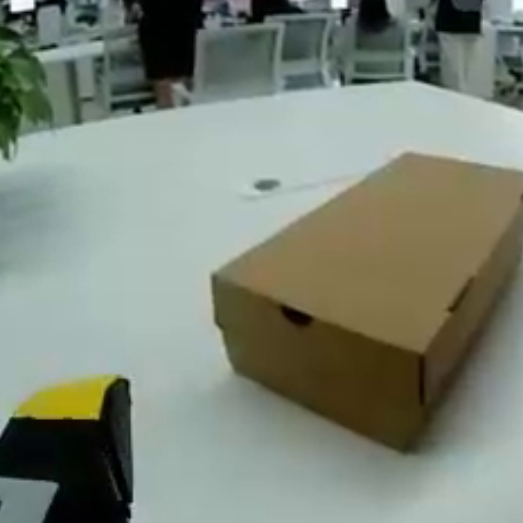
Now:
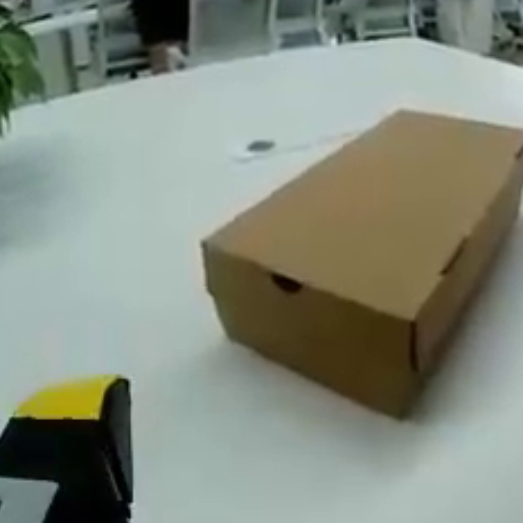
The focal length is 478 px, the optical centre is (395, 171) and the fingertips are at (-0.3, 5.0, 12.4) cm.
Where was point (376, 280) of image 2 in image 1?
[385, 314]
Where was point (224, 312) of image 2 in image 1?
[232, 346]
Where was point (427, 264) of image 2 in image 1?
[435, 301]
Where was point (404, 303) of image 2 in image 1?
[413, 336]
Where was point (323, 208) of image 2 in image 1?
[332, 245]
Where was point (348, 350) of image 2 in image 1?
[355, 386]
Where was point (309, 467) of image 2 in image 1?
[315, 498]
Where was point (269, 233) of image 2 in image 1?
[274, 268]
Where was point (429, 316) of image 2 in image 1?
[437, 351]
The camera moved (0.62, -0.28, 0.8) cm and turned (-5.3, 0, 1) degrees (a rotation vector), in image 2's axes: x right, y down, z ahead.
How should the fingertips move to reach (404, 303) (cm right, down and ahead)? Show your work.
In image 1: (413, 336)
Lens distortion: too large to triangulate
Estimated depth ≈ 24.3 cm
Right of the camera ≈ 0.5 cm
Down from the camera ≈ 6.9 cm
From the fingertips = (right, down, depth) − fingertips = (0.5, 6.9, 24.3) − (-0.3, 5.0, 12.4) = (0.8, 1.9, 11.9) cm
Would the fingertips close on that exact spot? no
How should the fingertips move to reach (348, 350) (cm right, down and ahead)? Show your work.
In image 1: (355, 386)
Lens distortion: too large to triangulate
Estimated depth ≈ 26.5 cm
Right of the camera ≈ -2.8 cm
Down from the camera ≈ 10.5 cm
From the fingertips = (right, down, depth) − fingertips = (-2.8, 10.5, 26.5) − (-0.3, 5.0, 12.4) = (-2.5, 5.5, 14.1) cm
Would the fingertips close on that exact spot? no
